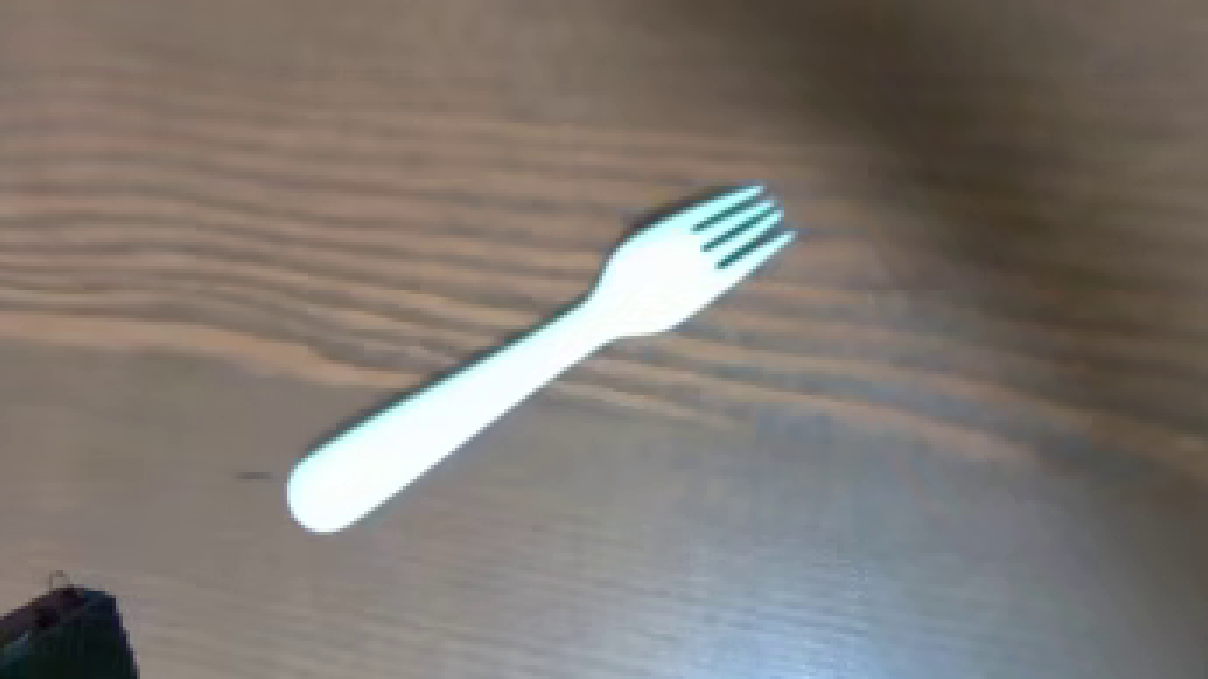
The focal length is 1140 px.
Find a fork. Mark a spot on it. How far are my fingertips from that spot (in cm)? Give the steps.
Where the fingertips would meet: pixel (640, 652), depth ≈ 9.5 cm
Fork: pixel (688, 260), depth ≈ 31.5 cm
Forward = object depth - fingertip depth = 31.5 - 9.5 = 22.0 cm
Right of the fingertips ≈ 1.1 cm
Down from the fingertips ≈ -3.1 cm
Straight-line distance = √(forward² + right² + down²) = √(22.0² + 1.1² + (-3.1)²) = 22.2 cm
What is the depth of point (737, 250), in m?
0.31
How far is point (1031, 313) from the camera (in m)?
0.30
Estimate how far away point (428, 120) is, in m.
0.34
